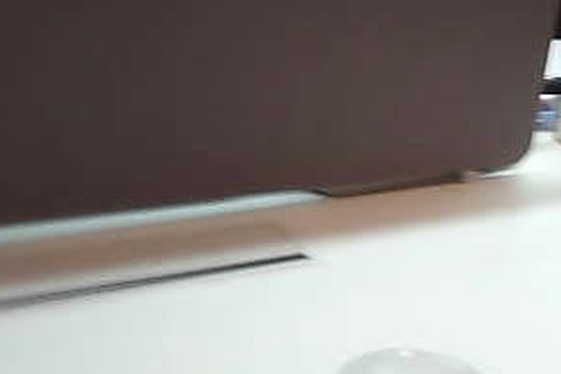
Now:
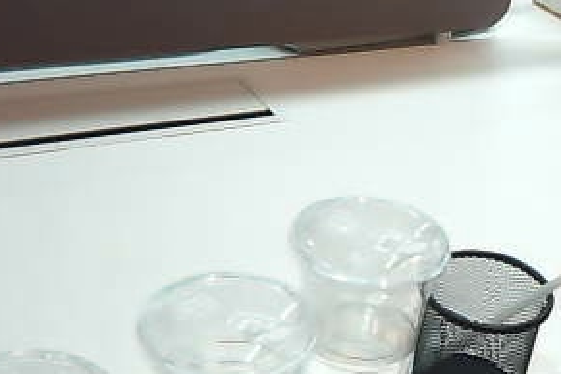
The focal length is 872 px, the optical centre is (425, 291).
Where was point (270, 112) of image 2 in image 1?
[303, 256]
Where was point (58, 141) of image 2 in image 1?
[100, 292]
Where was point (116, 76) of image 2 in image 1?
[156, 224]
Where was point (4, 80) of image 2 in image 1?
[48, 232]
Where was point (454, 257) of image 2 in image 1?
out of view
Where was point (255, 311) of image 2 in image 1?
out of view
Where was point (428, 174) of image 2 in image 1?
[463, 313]
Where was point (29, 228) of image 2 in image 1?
out of view
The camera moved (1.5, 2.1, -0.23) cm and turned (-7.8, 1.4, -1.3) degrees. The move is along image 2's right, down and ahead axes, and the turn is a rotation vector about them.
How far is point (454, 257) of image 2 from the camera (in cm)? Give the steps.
Same point in image 1: out of view, so can't triangulate
Depth by eye ≈ 60.5 cm
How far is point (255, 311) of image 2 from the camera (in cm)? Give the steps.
Same point in image 1: out of view, so can't triangulate
Depth by eye ≈ 48.5 cm
